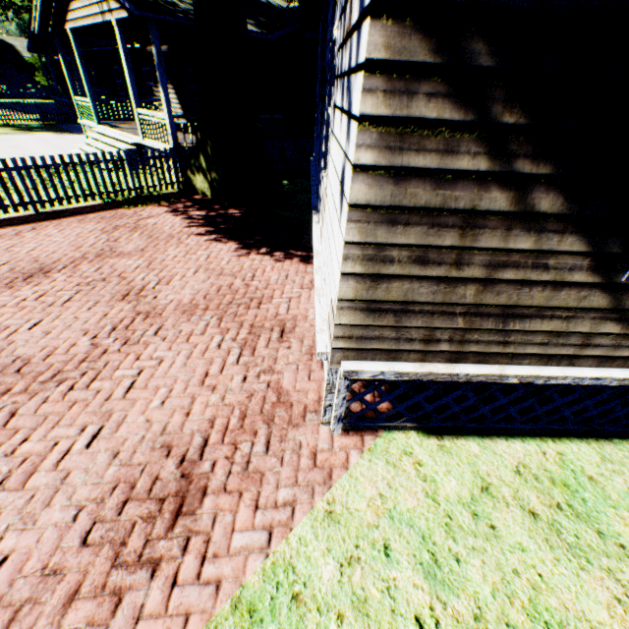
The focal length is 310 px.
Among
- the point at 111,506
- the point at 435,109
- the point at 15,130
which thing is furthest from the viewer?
the point at 15,130

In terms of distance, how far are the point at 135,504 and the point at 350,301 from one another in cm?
252

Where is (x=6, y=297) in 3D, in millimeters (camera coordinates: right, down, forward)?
(-4952, -276, 5055)

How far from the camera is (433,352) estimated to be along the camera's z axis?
2711 mm

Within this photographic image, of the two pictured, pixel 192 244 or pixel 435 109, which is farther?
pixel 192 244

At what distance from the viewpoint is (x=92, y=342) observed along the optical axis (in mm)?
4309

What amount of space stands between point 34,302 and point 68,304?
52 centimetres

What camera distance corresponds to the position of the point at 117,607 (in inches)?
85.3

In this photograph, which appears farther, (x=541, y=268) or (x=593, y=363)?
(x=593, y=363)

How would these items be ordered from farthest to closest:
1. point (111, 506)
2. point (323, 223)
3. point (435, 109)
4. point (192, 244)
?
point (192, 244)
point (323, 223)
point (111, 506)
point (435, 109)

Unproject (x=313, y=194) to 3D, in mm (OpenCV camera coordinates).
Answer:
(-33, -2726, 7121)

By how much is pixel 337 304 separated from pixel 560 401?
2695mm

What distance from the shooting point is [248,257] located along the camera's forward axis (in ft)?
22.1

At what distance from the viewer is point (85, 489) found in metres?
2.77

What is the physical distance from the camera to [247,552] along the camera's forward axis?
246cm

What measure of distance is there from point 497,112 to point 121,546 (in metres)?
3.90

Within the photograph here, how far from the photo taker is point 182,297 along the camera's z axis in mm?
5336

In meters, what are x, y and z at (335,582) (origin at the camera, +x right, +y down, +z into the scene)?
(0.16, 2.00, 2.35)

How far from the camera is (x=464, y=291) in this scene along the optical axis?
2.36 m

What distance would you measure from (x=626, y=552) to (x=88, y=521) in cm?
446

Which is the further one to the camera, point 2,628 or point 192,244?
point 192,244

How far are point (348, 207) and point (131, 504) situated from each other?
300 centimetres

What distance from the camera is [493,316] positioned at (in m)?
2.50
